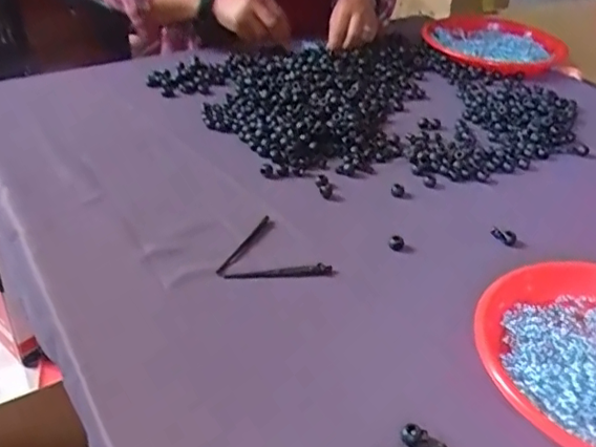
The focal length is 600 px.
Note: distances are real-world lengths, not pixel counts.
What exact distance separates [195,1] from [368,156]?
46.5cm

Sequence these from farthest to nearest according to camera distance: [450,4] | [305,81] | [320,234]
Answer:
[450,4] > [305,81] > [320,234]

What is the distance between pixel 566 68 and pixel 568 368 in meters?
0.700

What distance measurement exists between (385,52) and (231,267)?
57.9 centimetres

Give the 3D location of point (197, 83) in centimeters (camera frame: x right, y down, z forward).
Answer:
(-15.6, -21.8, 93.6)

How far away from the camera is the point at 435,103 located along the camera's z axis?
35.89 inches

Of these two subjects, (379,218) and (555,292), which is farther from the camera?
(379,218)

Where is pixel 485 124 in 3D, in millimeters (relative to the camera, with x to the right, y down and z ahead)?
(264, -140, 850)

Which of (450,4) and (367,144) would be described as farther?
(450,4)

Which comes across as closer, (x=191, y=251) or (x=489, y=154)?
(x=191, y=251)

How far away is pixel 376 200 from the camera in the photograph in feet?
2.262

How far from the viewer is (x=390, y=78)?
953 mm

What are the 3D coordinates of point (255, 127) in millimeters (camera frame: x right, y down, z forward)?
(-56, -127, 797)

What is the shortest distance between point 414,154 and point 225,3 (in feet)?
1.381

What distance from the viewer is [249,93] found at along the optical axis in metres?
0.882

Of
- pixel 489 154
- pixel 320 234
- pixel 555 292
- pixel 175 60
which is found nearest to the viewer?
pixel 555 292

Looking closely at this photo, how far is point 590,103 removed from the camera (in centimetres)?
91.3

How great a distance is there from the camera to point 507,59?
1031 mm

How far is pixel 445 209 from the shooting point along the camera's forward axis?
0.682m

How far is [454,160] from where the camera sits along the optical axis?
2.497ft

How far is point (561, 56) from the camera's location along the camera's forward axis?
1063 millimetres

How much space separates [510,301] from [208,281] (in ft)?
0.913

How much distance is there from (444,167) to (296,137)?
189 millimetres
